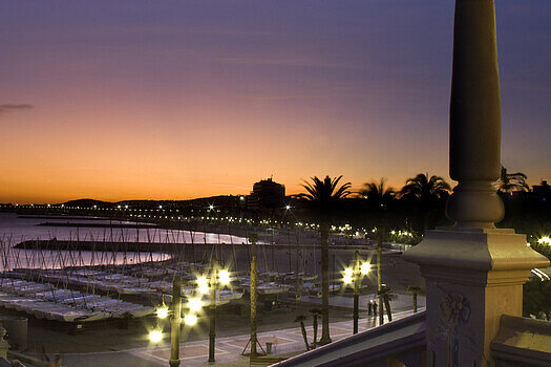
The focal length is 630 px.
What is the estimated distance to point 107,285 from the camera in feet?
200

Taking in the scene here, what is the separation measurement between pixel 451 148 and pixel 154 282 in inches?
2439

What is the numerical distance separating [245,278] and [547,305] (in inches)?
1744

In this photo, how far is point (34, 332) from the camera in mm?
41182

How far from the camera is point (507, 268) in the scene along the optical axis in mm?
4971

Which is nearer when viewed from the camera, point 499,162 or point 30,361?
point 499,162

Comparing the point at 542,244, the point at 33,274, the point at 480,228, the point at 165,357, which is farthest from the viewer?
the point at 33,274

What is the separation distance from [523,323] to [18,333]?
3413 cm

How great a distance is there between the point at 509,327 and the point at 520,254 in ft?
1.86

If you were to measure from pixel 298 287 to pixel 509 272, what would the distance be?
54.1 m

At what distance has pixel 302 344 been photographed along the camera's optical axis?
105 ft

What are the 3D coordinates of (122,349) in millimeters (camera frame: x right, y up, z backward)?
(-8373, -9038, -33608)

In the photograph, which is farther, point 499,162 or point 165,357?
point 165,357

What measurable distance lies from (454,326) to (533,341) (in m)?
0.59

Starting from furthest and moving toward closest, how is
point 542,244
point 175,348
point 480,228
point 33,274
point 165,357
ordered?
1. point 33,274
2. point 542,244
3. point 165,357
4. point 175,348
5. point 480,228

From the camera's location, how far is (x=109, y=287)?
58649 millimetres

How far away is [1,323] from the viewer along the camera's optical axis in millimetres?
35495

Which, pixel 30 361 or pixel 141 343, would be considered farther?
pixel 141 343

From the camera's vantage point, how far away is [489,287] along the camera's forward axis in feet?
16.4

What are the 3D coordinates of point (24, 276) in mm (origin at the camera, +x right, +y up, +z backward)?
(-28914, -10722, -69940)

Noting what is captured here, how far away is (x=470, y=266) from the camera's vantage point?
4969 mm

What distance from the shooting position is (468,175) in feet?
17.5

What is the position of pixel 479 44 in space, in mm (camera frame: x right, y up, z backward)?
(1638, 1135, -5338)
